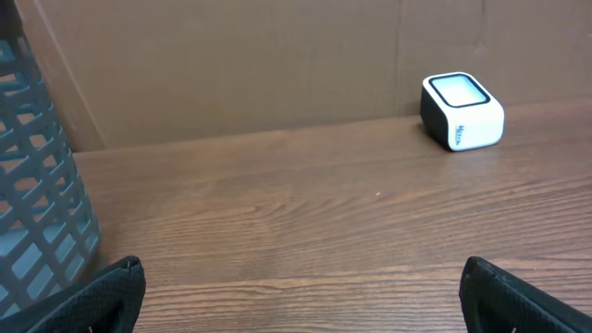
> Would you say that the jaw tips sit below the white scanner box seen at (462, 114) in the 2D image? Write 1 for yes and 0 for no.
1
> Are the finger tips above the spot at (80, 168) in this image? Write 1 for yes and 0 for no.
0
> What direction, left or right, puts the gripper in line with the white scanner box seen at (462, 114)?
right
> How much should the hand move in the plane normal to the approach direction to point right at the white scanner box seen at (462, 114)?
9.6 in right, 2.0 in down
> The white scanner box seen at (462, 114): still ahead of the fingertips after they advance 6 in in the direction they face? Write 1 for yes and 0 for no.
1
